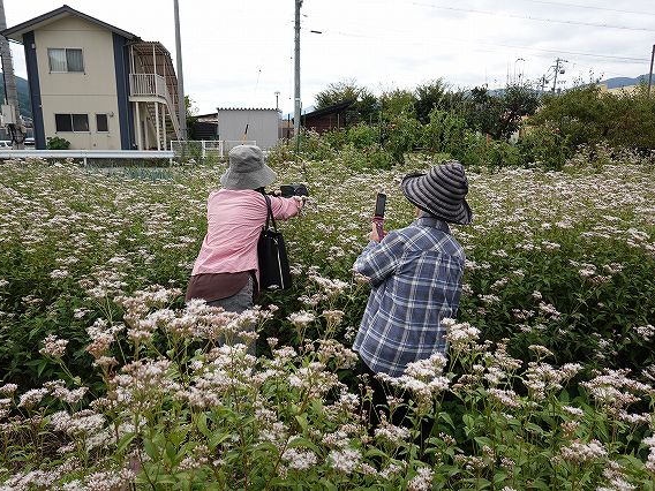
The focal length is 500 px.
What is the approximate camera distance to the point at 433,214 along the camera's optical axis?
3140 millimetres

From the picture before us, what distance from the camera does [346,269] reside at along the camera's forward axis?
4.84m

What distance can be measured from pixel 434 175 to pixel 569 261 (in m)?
2.61

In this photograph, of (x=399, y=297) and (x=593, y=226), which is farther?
(x=593, y=226)

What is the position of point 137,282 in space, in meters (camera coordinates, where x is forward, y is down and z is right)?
(4.63, 0.34, -1.73)

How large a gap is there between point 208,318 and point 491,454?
142cm

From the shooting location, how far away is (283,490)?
206cm

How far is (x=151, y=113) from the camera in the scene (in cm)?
3340

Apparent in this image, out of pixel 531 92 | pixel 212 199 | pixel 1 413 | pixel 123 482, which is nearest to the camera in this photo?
pixel 123 482

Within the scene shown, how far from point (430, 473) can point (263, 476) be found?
68cm

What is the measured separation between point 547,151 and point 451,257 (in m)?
12.5

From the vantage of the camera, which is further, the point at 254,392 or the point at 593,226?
the point at 593,226

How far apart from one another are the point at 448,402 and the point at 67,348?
325cm

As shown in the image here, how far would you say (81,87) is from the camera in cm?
2864

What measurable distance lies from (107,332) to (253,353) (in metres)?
1.58

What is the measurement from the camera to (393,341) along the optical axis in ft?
10.2

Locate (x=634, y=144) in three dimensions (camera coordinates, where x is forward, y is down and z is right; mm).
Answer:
(17579, -3585, 10919)

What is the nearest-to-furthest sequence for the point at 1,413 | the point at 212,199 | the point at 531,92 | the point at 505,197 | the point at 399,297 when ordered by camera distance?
the point at 1,413, the point at 399,297, the point at 212,199, the point at 505,197, the point at 531,92

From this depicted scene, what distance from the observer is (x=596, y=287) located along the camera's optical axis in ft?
14.9

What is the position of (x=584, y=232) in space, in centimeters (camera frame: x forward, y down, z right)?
(512, -14, 265)

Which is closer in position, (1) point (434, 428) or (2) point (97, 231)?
(1) point (434, 428)

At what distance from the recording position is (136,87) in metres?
30.0

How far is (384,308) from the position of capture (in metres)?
3.18
